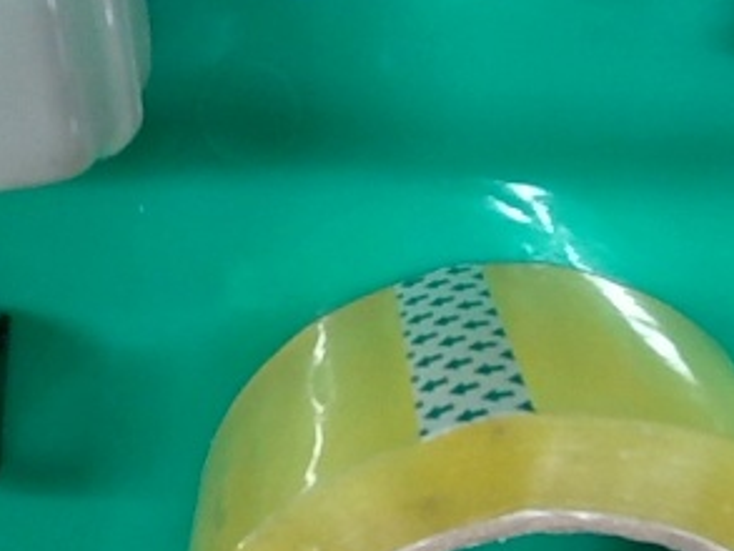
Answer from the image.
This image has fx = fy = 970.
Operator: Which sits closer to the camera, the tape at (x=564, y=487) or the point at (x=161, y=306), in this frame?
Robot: the tape at (x=564, y=487)
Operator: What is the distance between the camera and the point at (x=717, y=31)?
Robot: roughly 0.149 m
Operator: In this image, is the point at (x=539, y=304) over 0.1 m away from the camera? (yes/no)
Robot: yes
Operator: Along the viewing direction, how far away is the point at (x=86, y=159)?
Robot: roughly 0.105 m
